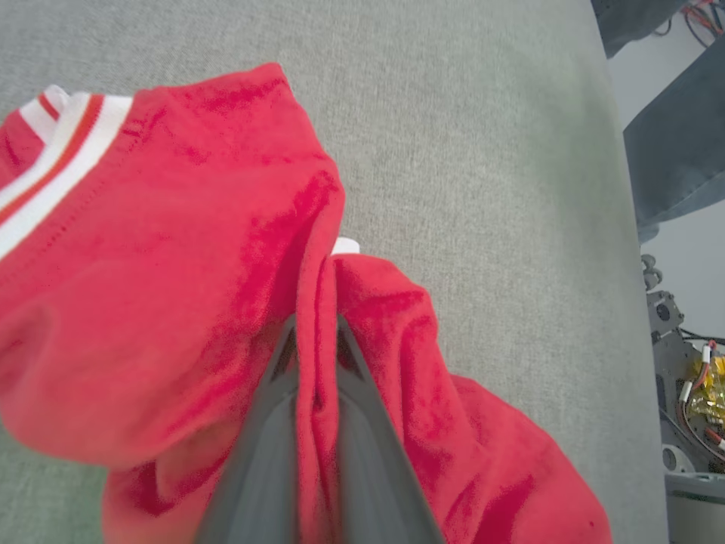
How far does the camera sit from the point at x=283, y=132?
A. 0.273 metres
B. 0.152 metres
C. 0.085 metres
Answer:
B
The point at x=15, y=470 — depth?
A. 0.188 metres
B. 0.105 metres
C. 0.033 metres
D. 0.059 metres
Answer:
B
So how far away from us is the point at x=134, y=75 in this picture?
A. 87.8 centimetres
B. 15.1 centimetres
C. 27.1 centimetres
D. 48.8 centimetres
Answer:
B
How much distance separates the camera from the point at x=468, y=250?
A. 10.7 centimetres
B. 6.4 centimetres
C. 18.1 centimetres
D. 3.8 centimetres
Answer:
C
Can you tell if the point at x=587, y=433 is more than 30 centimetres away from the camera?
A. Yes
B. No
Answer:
B
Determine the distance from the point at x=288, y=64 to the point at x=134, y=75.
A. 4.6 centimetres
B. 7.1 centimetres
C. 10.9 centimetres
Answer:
B
